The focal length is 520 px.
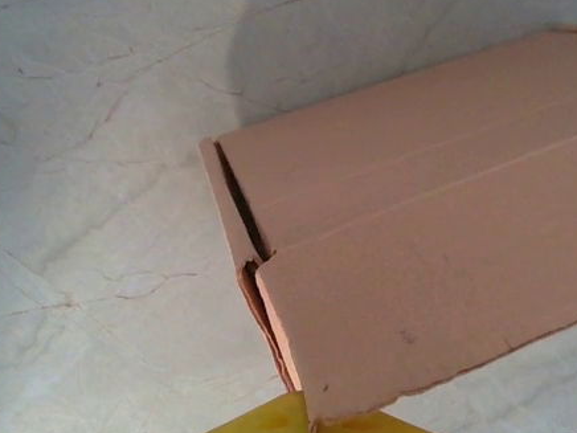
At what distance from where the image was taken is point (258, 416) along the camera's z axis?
8.0 centimetres

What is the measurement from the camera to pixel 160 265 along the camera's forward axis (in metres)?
0.214

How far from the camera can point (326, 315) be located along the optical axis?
0.084m

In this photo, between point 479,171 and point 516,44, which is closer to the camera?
point 479,171

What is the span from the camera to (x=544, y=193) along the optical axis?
0.095m

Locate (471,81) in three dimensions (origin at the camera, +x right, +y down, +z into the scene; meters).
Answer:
(0.059, -0.043, 0.165)

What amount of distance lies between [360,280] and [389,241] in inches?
0.40

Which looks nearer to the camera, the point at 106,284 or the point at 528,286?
the point at 528,286

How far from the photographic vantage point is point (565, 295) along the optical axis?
79 mm

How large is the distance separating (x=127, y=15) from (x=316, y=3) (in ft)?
0.217

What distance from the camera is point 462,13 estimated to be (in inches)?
7.85

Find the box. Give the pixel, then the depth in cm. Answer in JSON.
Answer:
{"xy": [478, 239], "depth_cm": 9.0}

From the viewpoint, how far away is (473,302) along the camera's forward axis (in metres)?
0.081

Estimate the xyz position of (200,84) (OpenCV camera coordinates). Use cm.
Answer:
(-3.2, -4.8, 19.2)

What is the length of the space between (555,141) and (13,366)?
8.58 inches

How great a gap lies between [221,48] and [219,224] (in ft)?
0.223

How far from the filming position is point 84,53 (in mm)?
181

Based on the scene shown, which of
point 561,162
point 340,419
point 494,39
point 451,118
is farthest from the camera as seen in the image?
point 494,39
